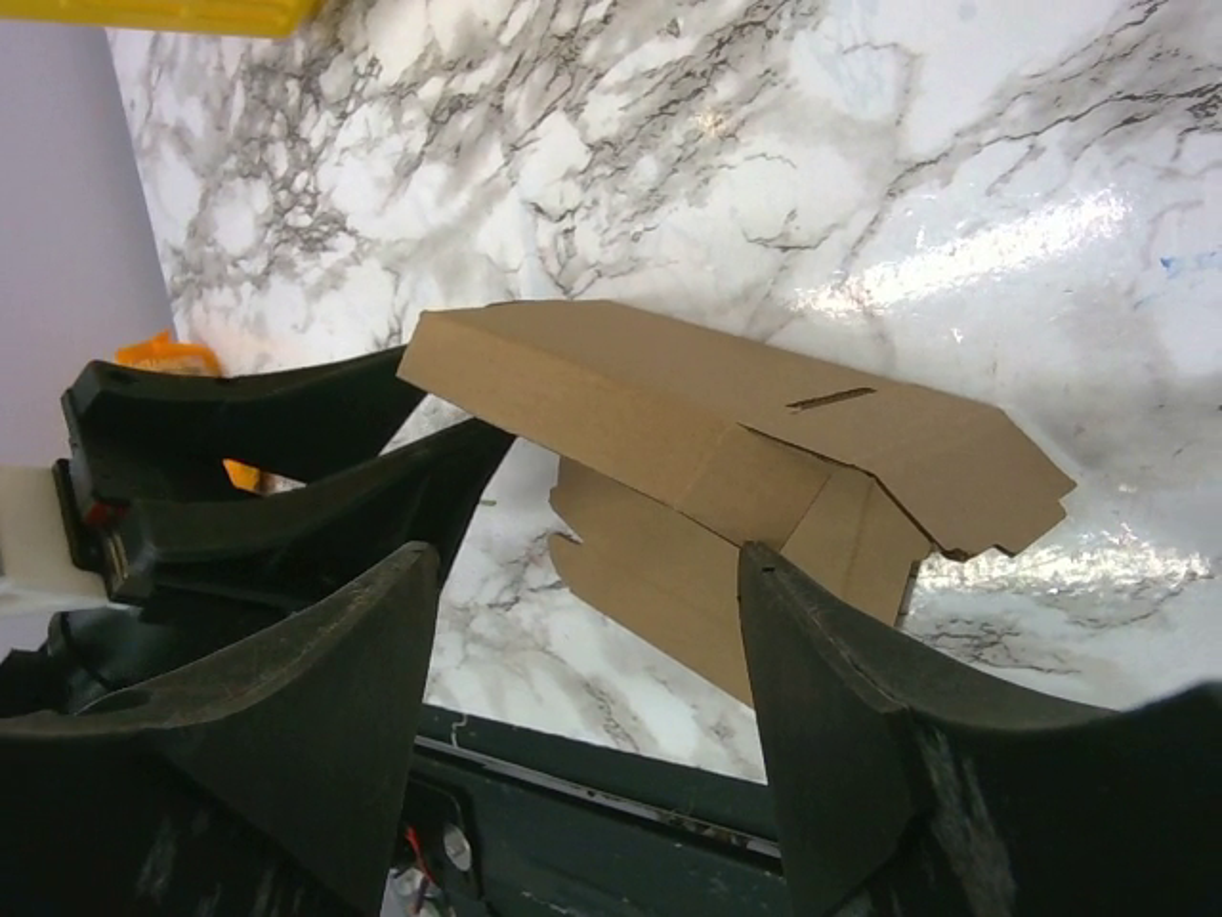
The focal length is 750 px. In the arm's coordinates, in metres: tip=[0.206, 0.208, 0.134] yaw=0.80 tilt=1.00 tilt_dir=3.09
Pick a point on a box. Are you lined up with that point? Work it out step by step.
Box: at (707, 440)
Going straight down, the gripper lands at: (875, 471)
Gap right in the image ≈ 0.005 m (as if seen from straight overhead; perspective puts the point's pixel left of the landing spot)
Gap up in the image ≈ 0.021 m
Image right, in the arm's axes = (cos(yaw), sin(yaw)) = (cos(0.80), sin(0.80)) = (0.697, 0.717)
Image up, in the arm's axes = (-sin(yaw), cos(yaw)) = (-0.717, 0.697)
Move = gap right × image right + gap up × image up = 0.005 × (0.697, 0.717) + 0.021 × (-0.717, 0.697) = (-0.012, 0.018) m
Target = tip + move = (0.206, 0.208) + (-0.012, 0.018) = (0.194, 0.226) m
Length of the move = √((-0.012)² + 0.018²) = 0.022 m
Lined up (within 0.02 m)? 0.022 ≥ 0.02, so no
